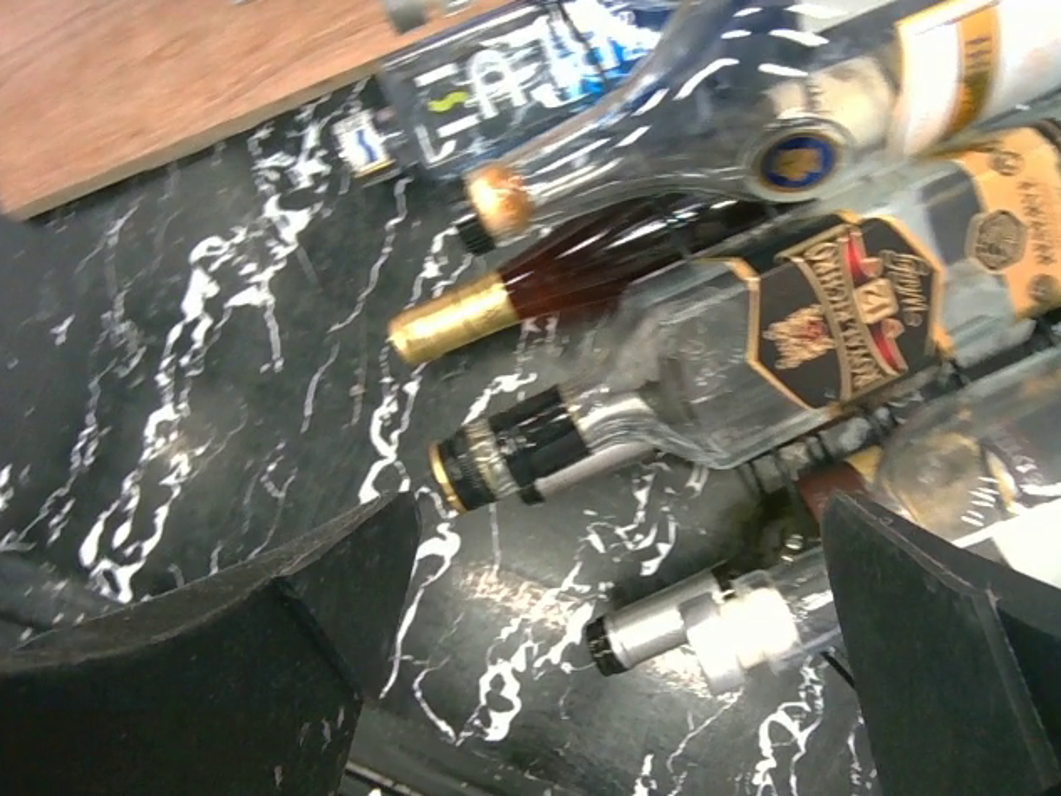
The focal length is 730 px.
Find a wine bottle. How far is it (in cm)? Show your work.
Location: (822, 314)
Edges: (779, 220), (859, 406)
Apparent span = sqrt((859 - 779)^2 + (406 - 220)^2) = 202 px
Actual span ≈ 6.9 cm
Depth = focal length * actual span / apparent span = 730 * 6.9 / 202 = 24.9 cm
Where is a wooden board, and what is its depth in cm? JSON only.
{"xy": [111, 84], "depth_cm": 42.2}
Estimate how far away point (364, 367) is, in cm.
41.9
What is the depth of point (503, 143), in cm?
35.7
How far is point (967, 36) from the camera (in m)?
0.23
